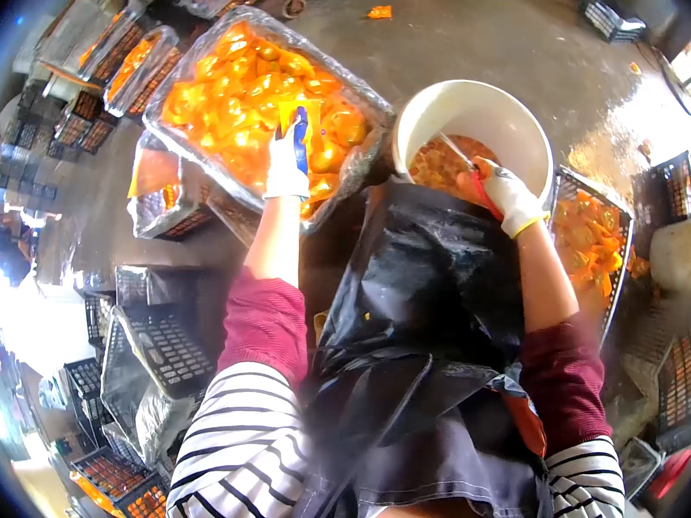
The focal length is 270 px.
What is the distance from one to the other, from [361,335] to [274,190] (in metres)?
0.245

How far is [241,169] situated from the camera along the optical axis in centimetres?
48.4

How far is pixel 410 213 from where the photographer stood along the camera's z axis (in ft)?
1.133

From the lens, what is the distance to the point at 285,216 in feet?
1.201

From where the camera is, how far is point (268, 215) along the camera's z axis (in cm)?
35.6

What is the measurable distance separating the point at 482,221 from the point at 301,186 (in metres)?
0.270

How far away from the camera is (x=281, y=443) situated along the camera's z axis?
0.491 ft

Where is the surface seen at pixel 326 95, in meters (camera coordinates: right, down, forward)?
(-0.044, -0.354, 0.497)

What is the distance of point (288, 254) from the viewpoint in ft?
1.169

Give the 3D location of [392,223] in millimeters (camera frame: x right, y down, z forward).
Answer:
(62, -47, 345)

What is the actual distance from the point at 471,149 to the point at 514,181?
35.0cm

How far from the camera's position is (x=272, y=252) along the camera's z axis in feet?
1.112

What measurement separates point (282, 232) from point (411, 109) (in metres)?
0.342

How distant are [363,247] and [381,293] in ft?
0.229

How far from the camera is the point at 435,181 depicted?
0.650 m

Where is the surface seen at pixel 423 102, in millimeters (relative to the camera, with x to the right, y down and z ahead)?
(155, -314, 450)

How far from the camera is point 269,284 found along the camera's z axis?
298 mm
